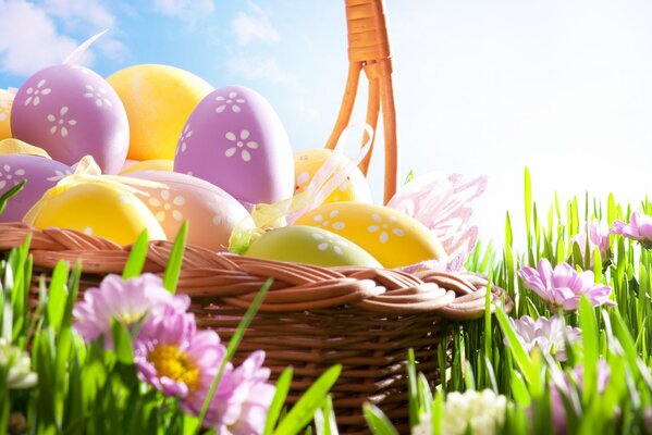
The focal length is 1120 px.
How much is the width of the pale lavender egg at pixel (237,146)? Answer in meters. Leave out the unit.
0.04
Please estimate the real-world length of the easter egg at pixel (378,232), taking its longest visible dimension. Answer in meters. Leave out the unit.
0.06
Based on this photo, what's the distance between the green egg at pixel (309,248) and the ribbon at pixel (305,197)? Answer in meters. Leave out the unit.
0.07
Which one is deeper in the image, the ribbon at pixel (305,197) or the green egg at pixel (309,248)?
ribbon
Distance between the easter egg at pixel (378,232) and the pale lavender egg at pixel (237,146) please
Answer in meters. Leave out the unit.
0.08
